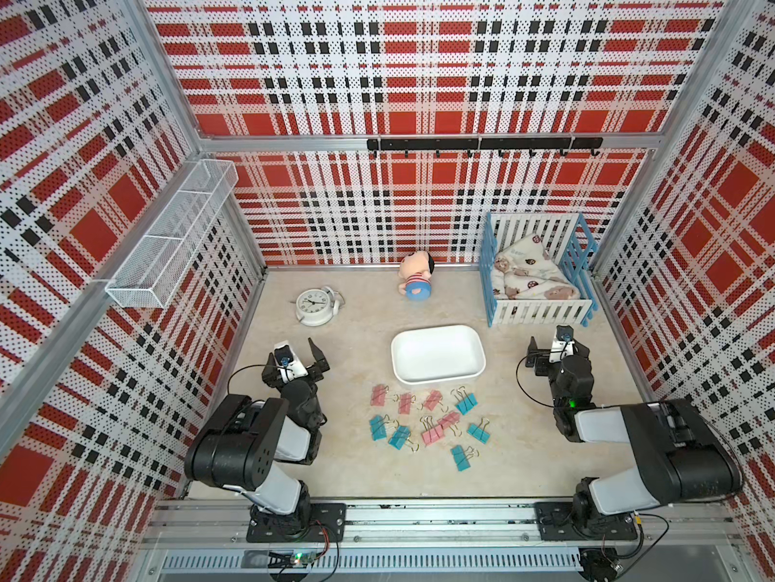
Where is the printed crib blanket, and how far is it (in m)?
(526, 269), 1.191 m
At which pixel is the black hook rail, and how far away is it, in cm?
(373, 145), 89.9 cm
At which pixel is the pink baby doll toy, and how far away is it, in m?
(416, 267), 1.131 m
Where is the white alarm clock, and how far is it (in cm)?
(315, 307), 107.6 cm
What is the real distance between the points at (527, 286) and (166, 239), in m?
0.948
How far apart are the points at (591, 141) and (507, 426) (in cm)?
75.3
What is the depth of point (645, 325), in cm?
102.5
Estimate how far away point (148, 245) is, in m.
0.714
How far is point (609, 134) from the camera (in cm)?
91.3
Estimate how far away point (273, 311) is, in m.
1.125
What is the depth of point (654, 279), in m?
0.988
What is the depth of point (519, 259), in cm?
116.9
